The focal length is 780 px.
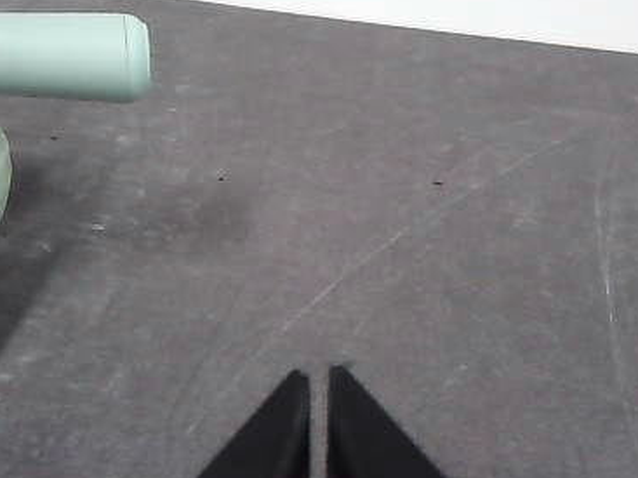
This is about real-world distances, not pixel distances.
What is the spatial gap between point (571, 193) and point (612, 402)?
0.177m

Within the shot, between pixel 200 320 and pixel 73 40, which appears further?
pixel 200 320

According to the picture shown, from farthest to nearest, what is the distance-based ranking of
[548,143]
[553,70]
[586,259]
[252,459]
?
[553,70] → [548,143] → [586,259] → [252,459]

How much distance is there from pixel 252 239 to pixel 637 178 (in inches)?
10.18

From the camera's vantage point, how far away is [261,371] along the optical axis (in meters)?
0.314

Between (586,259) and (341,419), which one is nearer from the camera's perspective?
(341,419)

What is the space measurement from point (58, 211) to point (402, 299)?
177 millimetres

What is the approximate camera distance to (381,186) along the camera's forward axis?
45.2 centimetres

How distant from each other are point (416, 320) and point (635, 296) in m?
0.116

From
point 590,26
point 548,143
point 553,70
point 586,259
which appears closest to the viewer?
point 586,259

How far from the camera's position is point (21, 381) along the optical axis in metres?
0.295

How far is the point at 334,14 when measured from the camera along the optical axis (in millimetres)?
702

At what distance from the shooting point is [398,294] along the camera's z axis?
0.367 meters

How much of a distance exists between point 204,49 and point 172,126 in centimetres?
14.0

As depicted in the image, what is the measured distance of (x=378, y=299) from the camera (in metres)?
0.361

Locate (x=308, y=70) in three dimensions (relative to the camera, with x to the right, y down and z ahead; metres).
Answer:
(-0.008, -0.129, 0.593)

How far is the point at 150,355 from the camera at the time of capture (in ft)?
1.033

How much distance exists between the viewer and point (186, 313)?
33.8 centimetres

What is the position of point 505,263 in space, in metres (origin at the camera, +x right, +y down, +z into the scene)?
(0.094, 0.012, 0.398)

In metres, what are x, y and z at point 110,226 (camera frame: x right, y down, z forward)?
(-0.103, -0.006, 0.386)

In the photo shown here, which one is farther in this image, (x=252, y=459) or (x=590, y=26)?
(x=590, y=26)

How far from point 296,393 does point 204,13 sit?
61.5cm

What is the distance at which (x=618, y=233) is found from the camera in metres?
0.436
